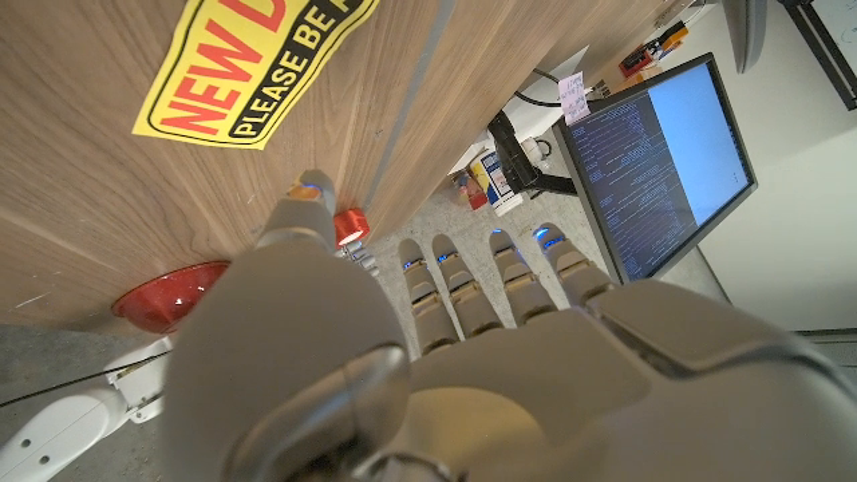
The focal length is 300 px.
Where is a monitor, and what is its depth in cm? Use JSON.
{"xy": [652, 151], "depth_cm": 67.9}
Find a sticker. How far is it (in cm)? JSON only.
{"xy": [255, 47], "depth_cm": 20.6}
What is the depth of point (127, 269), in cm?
36.1
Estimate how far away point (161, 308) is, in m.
0.445
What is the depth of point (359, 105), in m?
0.329
